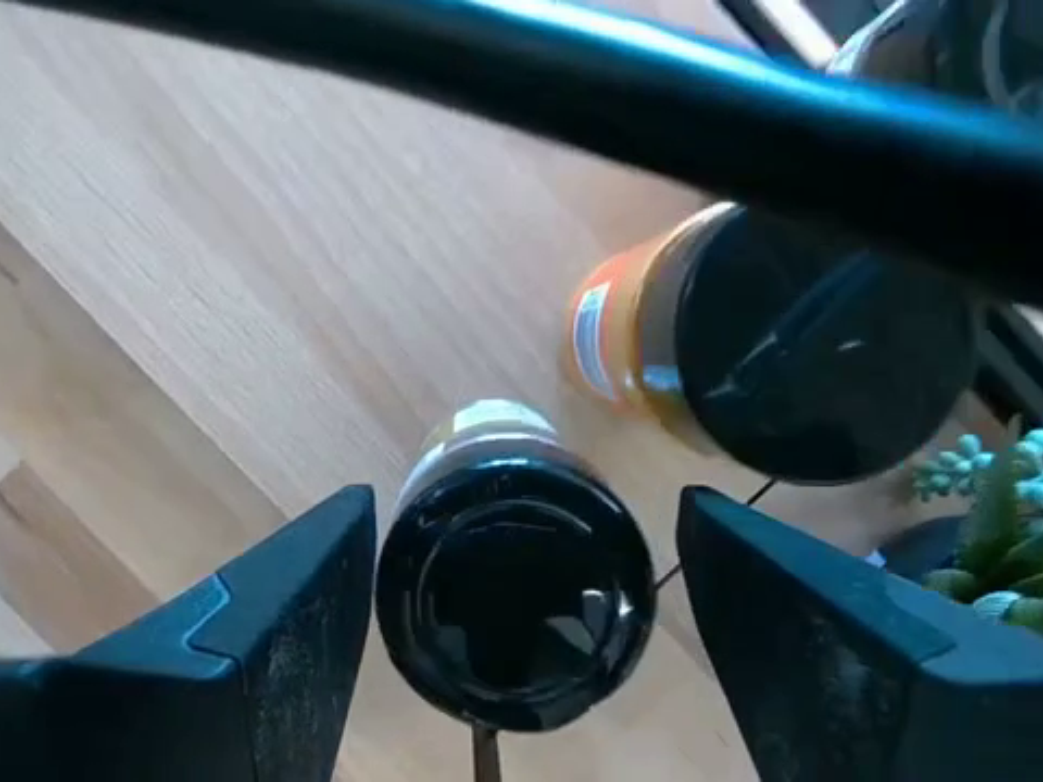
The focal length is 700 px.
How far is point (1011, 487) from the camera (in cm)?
18.8
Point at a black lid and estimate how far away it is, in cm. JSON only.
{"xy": [826, 357], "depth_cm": 9.9}
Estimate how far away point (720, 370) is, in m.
0.10
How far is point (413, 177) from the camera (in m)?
0.20
